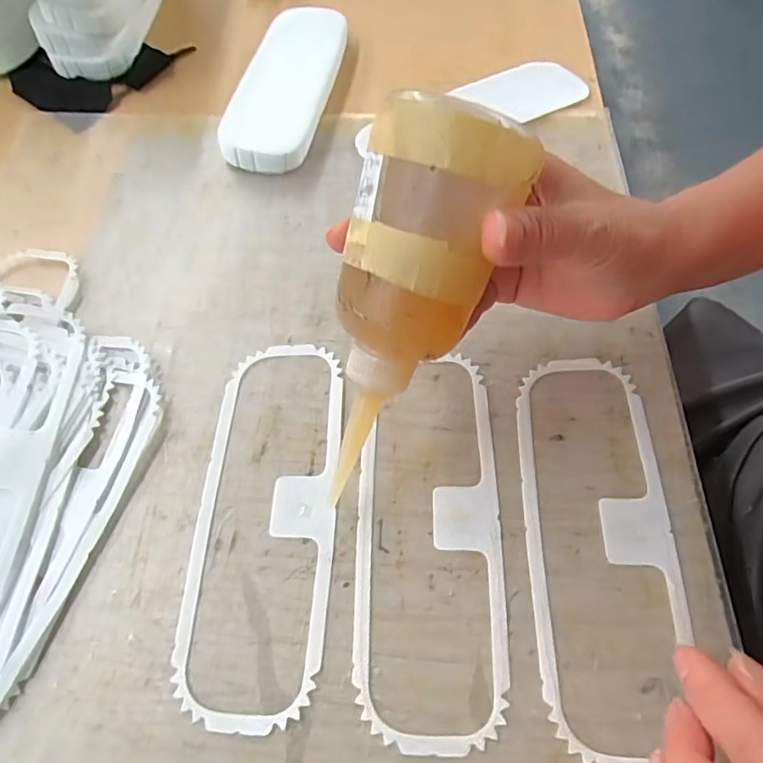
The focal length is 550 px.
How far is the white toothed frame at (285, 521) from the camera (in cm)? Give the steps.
Edges: (283, 345), (238, 735)
Real size ≈ 19.8 cm
Size in pixels = √((283 - 238)² + (735 - 345)²) = 393 px
Depth = focal length × real size / size in pixels = 550 × 19.8 / 393 = 27.7 cm
